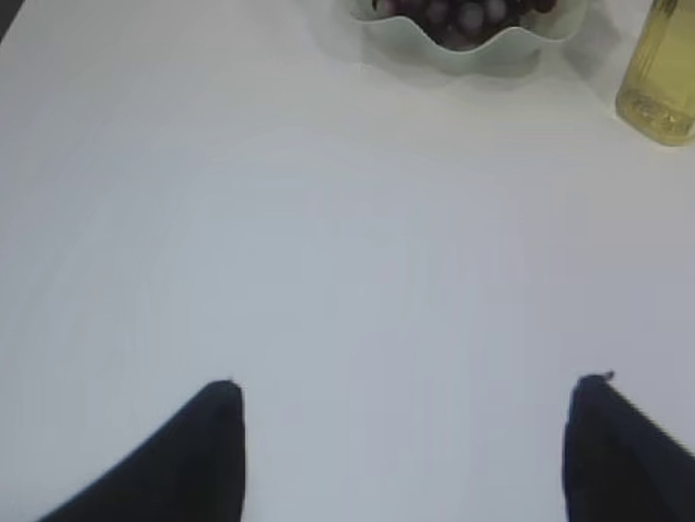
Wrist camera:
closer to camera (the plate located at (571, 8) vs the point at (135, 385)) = the point at (135, 385)
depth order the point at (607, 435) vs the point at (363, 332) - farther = the point at (363, 332)
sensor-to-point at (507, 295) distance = 41 cm
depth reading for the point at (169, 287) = 42 cm
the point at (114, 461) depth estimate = 36 cm
